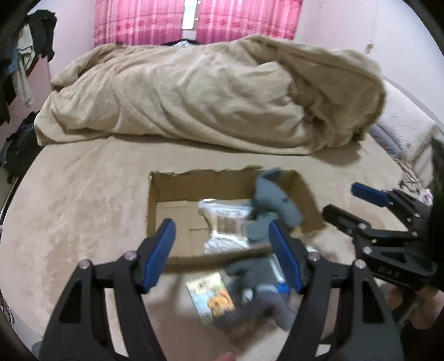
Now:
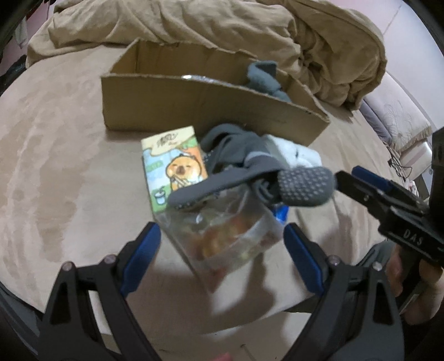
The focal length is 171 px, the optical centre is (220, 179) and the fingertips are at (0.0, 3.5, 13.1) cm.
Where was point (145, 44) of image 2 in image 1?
[159, 176]
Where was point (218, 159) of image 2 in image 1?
[238, 287]
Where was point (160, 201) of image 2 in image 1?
[206, 320]
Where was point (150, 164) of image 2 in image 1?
[196, 300]
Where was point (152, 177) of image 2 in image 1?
[199, 307]
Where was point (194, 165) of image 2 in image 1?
[224, 300]
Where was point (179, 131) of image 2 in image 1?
[210, 278]
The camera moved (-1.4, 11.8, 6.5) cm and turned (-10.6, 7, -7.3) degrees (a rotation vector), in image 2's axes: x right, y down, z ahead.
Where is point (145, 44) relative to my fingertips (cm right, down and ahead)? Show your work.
In image 1: (159, 176)
Lens distortion: too large to triangulate
Depth by eye: about 15.5 cm
Right of the camera: about -9.8 cm
Down from the camera: about -17.7 cm
Offset = (right, down, depth) - fingertips = (-9.8, -17.7, 15.5) - (0.0, 3.5, 13.1) = (-9.8, -21.2, 2.4) cm
Between the fingers? no
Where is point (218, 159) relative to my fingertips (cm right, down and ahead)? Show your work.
In image 1: (238, 287)
Lens distortion: too large to triangulate
Depth by eye: about 14.0 cm
Right of the camera = (x - centre x) * depth / focal length = (218 - 220) * 14.0 / 171 = -0.2 cm
Down from the camera = (y - centre y) * depth / focal length = (159 - 179) * 14.0 / 171 = -1.6 cm
Offset = (right, down, depth) - fingertips = (-0.2, -1.6, 14.0) - (0.0, 3.5, 13.1) = (-0.2, -5.1, 0.9) cm
Between the fingers? no
